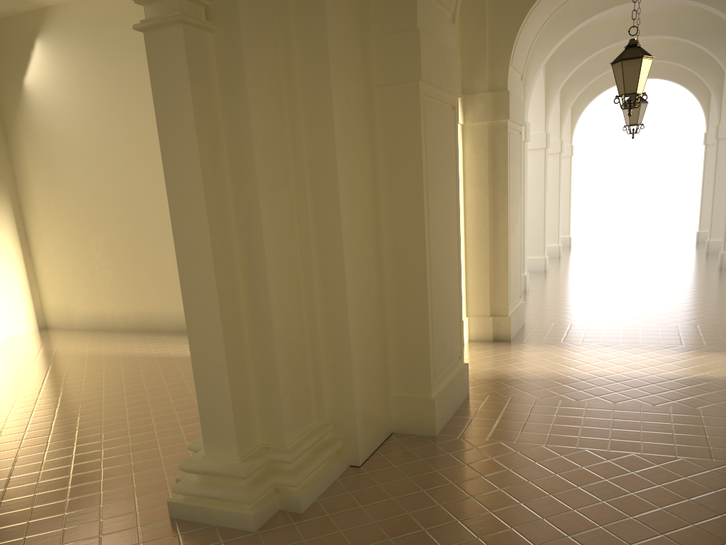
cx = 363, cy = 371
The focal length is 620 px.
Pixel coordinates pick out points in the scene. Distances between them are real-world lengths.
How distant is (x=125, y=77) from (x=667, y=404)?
1153 cm

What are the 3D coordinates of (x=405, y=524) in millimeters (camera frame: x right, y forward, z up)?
(346, 5004, -1227)

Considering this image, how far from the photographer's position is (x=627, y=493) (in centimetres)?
524

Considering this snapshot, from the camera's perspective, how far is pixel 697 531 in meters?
4.61

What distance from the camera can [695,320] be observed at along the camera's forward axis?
11.3 m

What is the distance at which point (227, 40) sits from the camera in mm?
4625

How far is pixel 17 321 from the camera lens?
1446 centimetres

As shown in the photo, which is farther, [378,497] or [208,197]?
[378,497]

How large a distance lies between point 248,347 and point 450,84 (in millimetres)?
3730

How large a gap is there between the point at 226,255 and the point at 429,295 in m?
2.35

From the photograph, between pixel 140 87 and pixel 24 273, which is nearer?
pixel 140 87

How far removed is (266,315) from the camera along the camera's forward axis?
5151 mm

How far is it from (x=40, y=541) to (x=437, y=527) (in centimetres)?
327

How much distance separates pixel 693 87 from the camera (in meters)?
22.6

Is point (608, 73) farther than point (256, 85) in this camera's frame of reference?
Yes

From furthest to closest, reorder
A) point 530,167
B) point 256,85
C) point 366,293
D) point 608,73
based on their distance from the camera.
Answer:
point 608,73 → point 530,167 → point 366,293 → point 256,85

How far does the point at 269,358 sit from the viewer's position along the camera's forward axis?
526 cm

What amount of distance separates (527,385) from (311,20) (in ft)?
16.8

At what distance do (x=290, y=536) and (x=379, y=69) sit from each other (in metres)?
4.38

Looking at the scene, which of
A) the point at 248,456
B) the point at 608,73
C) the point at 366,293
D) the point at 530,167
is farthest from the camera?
the point at 608,73

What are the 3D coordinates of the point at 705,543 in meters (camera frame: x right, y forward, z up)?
(2.46, 4.45, -1.23)

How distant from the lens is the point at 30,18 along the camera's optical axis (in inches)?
505

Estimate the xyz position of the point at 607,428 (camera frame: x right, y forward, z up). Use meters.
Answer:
(2.61, 6.63, -0.61)
